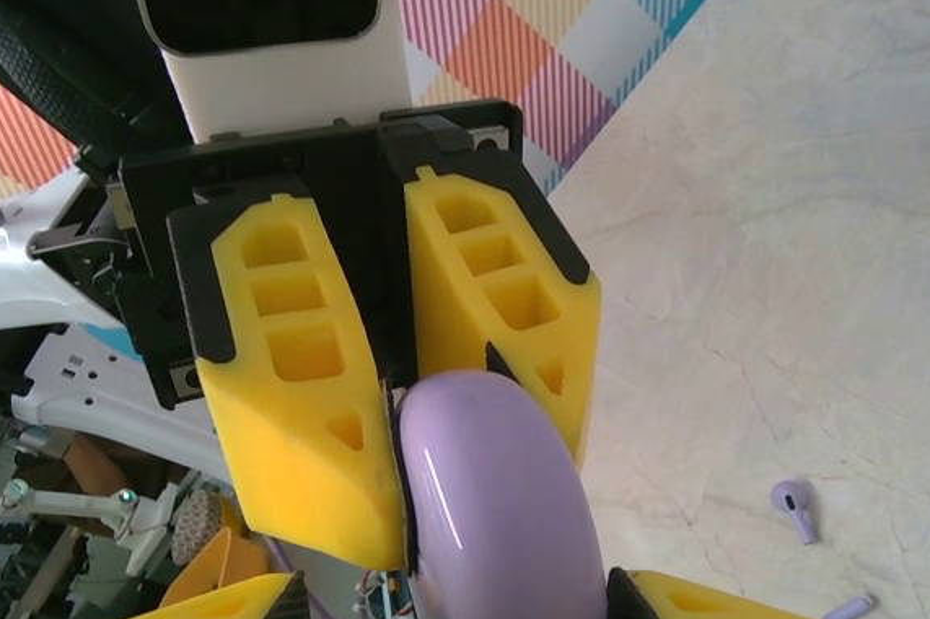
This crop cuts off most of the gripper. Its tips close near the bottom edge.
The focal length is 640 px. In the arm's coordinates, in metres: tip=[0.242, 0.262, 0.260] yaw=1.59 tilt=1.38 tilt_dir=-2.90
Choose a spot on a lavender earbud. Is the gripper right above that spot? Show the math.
Lavender earbud: pixel (790, 496)
Going straight down, the gripper lands at: (455, 605)
Error right in the image ≈ -0.020 m (as if seen from straight overhead; perspective puts the point's pixel right of the landing spot)
Error up in the image ≈ 0.139 m
Image right, in the arm's axes = (cos(yaw), sin(yaw)) = (cos(1.59), sin(1.59)) = (-0.019, 1.000)
Image up, in the arm's axes = (-sin(yaw), cos(yaw)) = (-1.000, -0.019)
Move = error right × image right + error up × image up = -0.020 × (-0.019, 1.000) + 0.139 × (-1.000, -0.019) = (-0.139, -0.023) m
New position = tip + move = (0.242, 0.262) + (-0.139, -0.023) = (0.103, 0.239) m
Distance to move = √((-0.139)² + (-0.023)²) = 0.141 m
Lined up (within 0.02 m)? 0.141 ≥ 0.02, so no
